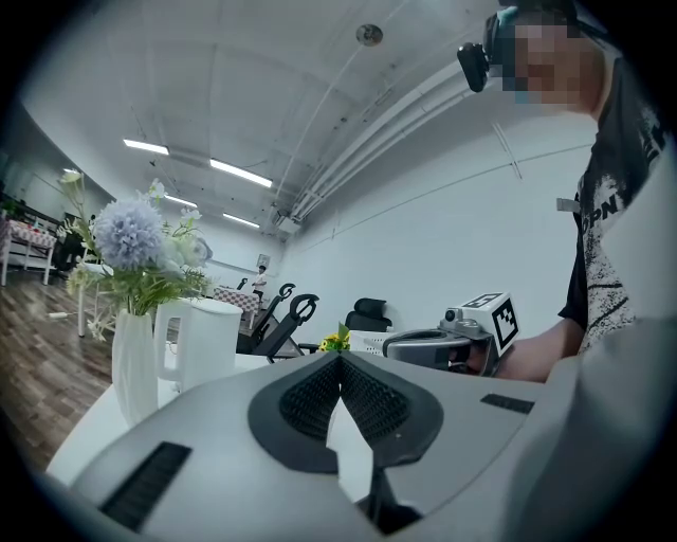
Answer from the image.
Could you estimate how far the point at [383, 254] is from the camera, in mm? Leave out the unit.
1621
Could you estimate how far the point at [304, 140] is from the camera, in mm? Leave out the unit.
2404
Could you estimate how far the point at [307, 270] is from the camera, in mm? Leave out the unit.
3457
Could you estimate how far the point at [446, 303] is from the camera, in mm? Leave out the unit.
967
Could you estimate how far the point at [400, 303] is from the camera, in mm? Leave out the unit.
1301
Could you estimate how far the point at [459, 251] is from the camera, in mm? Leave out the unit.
969
